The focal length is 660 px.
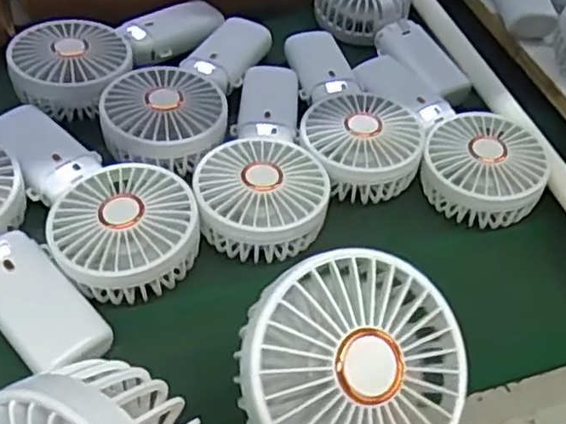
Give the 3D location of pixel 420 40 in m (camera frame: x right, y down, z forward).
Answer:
(0.118, -0.147, 0.557)

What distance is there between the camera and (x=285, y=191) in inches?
16.50

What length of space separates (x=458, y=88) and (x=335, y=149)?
157 mm

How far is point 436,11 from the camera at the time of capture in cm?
58.3

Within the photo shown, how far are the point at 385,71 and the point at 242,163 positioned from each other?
18.6 cm

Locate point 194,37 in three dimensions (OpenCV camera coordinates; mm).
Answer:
(-73, -144, 542)

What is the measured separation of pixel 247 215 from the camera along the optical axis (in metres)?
0.407

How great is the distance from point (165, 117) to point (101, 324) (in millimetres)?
152

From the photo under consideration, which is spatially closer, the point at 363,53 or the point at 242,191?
the point at 242,191

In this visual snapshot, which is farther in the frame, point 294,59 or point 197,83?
point 294,59

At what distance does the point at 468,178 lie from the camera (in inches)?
17.70

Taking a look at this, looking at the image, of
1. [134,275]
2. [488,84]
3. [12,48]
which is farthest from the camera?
[488,84]

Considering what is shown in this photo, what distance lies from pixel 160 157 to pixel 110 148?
0.044 meters

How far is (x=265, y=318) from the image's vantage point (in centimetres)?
23.9

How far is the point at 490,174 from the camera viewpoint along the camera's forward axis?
45.0 cm

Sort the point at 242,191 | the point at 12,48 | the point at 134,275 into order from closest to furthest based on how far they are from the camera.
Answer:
the point at 134,275 < the point at 242,191 < the point at 12,48

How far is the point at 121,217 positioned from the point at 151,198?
23mm

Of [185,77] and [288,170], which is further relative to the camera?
[185,77]

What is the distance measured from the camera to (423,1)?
1.948ft

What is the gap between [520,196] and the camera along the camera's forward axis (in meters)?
0.436

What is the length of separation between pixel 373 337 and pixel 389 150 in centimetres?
22.8

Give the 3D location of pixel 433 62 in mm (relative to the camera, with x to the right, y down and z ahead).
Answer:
(127, -126, 547)

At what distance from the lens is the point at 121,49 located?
49.9 centimetres
